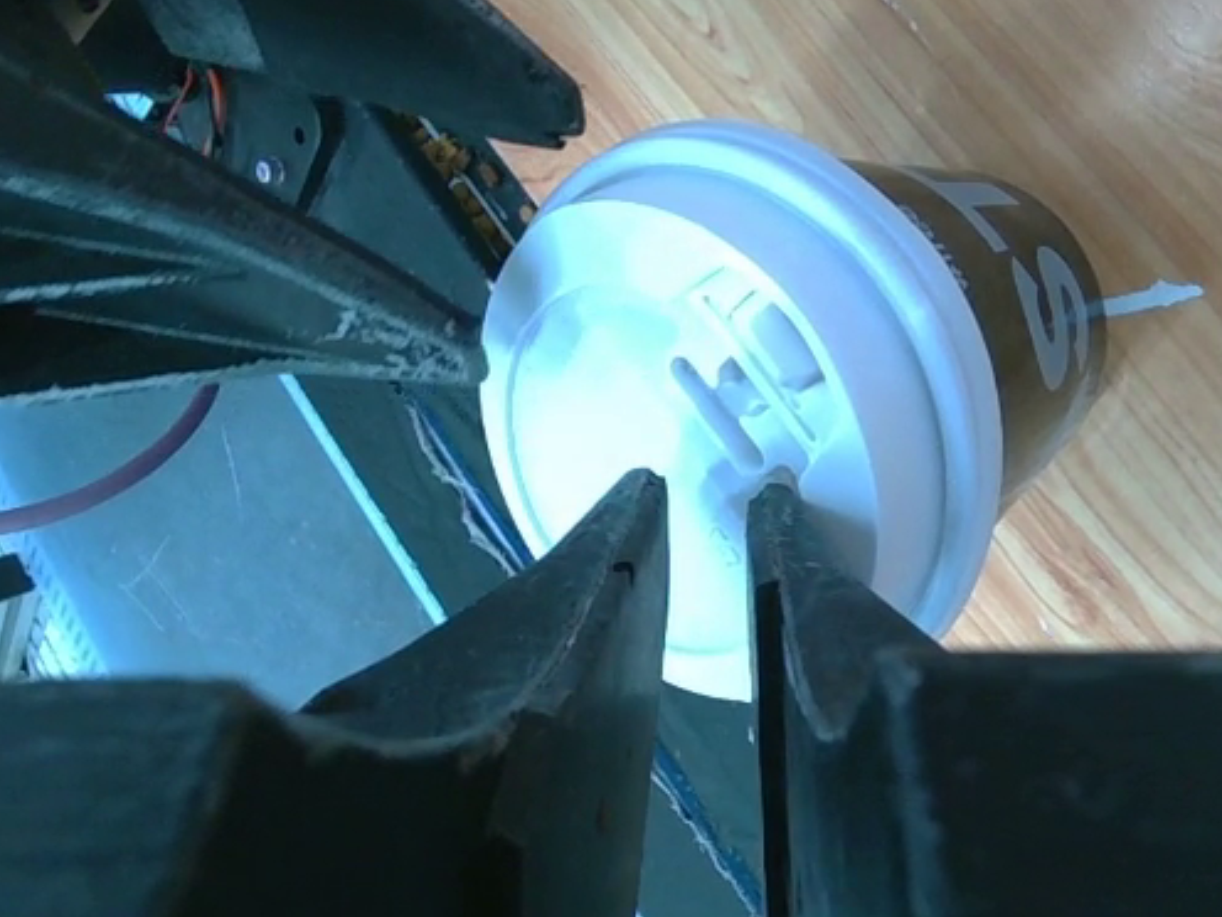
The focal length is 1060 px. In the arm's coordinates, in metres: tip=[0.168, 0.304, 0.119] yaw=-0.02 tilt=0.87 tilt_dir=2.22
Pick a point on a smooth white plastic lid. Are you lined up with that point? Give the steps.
Smooth white plastic lid: at (732, 338)
Spot straight below the gripper: (706, 496)
Error right in the image ≈ 0.008 m
Error up in the image ≈ 0.024 m
Image right, in the arm's axes = (cos(yaw), sin(yaw)) = (cos(-0.02), sin(-0.02)) = (1.000, -0.020)
Image up, in the arm's axes = (-sin(yaw), cos(yaw)) = (0.020, 1.000)
Move = error right · image right + error up · image up = 0.008 · (1.000, -0.020) + 0.024 · (0.020, 1.000) = (0.008, 0.024) m
Goal = tip + move = (0.168, 0.304) + (0.008, 0.024) = (0.176, 0.328) m
Length of the move = √(0.008² + 0.024²) = 0.025 m
Lined up (within 0.02 m)? 0.025 ≥ 0.02, so no
